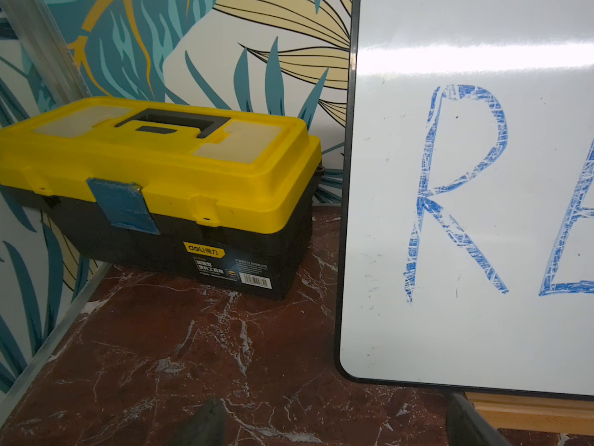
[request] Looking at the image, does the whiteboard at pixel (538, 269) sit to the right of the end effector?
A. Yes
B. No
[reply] A.
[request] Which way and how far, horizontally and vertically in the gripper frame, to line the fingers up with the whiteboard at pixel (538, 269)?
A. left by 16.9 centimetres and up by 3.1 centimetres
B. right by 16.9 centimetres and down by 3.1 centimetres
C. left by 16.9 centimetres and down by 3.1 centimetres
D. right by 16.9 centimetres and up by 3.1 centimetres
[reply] B.
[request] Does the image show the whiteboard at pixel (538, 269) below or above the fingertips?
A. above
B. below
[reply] A.
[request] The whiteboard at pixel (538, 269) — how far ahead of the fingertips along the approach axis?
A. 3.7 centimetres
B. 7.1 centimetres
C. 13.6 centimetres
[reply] C.
